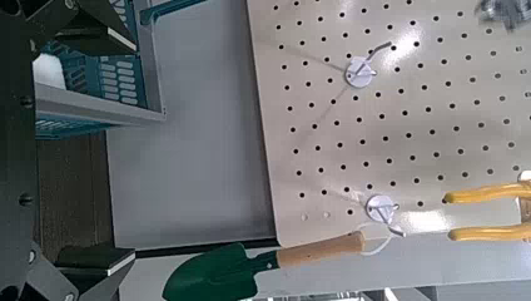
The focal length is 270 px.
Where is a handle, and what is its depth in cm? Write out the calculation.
Location: (293, 256)
Endpoints: (278, 261), (364, 240)
Size in the image = sqrt((364 - 278)^2 + (261 - 240)^2) = 89 px
Physical size: about 8.2 cm
Distance from the camera = focal length * physical size / size in the image = 270 * 8.2 / 89 = 24.9 cm
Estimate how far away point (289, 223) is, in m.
0.355
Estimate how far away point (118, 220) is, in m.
0.419
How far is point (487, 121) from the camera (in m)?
0.332
